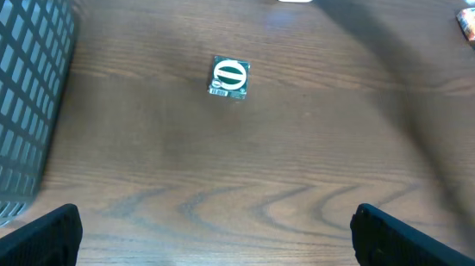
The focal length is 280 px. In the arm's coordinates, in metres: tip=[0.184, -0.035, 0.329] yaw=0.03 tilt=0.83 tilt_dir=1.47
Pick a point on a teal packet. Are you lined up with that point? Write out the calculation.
Teal packet: pixel (228, 85)
Going straight down, the gripper lands at: (178, 226)
Offset right in the image ≈ 0.071 m
Offset up in the image ≈ 0.225 m
Image right, in the arm's axes = (cos(yaw), sin(yaw)) = (cos(0.03), sin(0.03)) = (1.000, 0.030)
Image up, in the arm's axes = (-sin(yaw), cos(yaw)) = (-0.030, 1.000)
Move = offset right × image right + offset up × image up = 0.071 × (1.000, 0.030) + 0.225 × (-0.030, 1.000) = (0.064, 0.227) m
New position = tip + move = (0.184, -0.035) + (0.064, 0.227) = (0.248, 0.192) m
Distance to move = √(0.064² + 0.227²) = 0.236 m
Lined up (within 0.02 m)? 0.236 ≥ 0.02, so no
